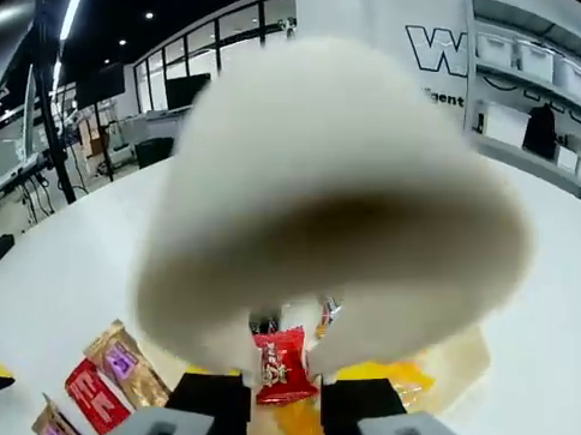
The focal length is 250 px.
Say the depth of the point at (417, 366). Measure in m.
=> Estimated at 0.116 m.
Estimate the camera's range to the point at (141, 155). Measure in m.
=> Somewhere near 2.197 m.
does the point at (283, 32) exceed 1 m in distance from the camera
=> yes
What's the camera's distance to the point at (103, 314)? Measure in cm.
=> 16.7 cm, roughly.
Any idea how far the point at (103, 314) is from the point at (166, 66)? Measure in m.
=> That's roughly 5.485 m.
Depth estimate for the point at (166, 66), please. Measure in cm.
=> 400.0 cm from the camera.
